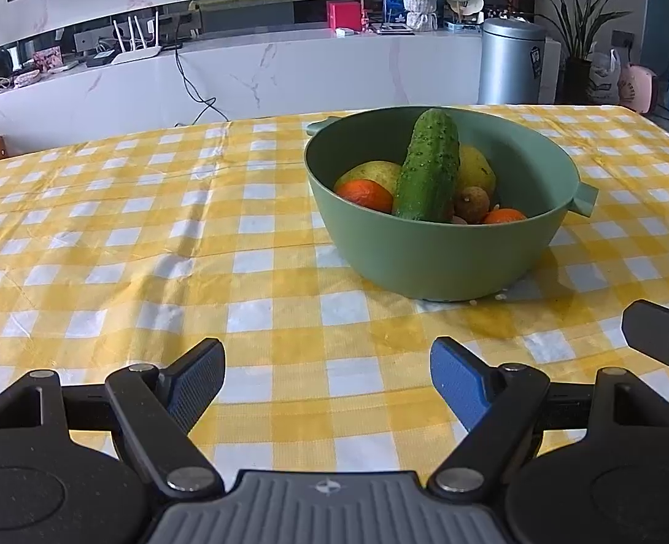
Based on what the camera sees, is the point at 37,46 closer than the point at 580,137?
No

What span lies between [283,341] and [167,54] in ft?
5.224

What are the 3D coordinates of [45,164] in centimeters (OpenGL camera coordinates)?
(-38.9, 13.8, -51.5)

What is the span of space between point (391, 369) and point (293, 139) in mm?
344

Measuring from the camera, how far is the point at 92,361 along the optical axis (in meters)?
0.261

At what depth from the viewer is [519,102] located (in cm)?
152.2

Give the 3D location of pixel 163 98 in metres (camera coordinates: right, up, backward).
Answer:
(-0.654, 0.653, -1.570)

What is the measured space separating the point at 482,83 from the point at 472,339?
62.40 inches

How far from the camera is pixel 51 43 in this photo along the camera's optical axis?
1555 millimetres

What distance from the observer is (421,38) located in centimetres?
157.0

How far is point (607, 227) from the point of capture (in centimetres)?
35.8

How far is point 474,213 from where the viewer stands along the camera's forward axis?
297 millimetres

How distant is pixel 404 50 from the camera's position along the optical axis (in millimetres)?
1592

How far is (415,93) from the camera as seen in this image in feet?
5.595

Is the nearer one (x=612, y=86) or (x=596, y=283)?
(x=596, y=283)

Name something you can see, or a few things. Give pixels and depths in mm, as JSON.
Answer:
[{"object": "cucumber", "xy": [428, 164], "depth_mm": 273}, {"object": "small brown fruit", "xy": [471, 202], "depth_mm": 295}, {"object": "metal bin", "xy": [511, 60], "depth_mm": 1425}, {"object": "tablecloth", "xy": [110, 256], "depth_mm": 348}, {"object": "green bowl", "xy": [437, 250], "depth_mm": 242}]

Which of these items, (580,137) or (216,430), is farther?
(580,137)

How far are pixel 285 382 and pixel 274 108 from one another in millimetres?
1589
